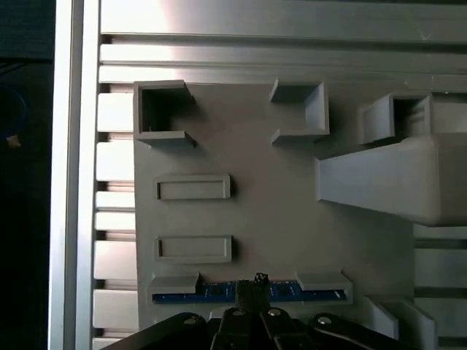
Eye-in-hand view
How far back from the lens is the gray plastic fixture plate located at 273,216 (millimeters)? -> roughly 224 millimetres
